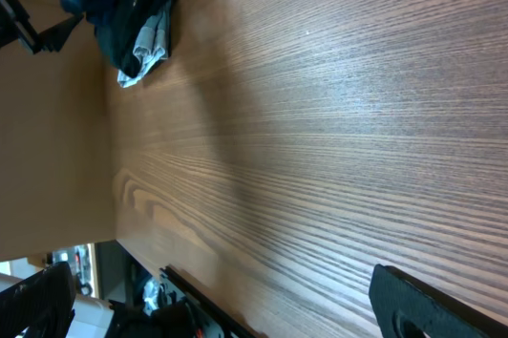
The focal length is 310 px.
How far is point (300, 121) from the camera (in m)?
0.313
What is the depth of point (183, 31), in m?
0.492
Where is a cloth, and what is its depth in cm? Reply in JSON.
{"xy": [150, 51], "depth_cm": 50.2}
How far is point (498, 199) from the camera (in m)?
0.189
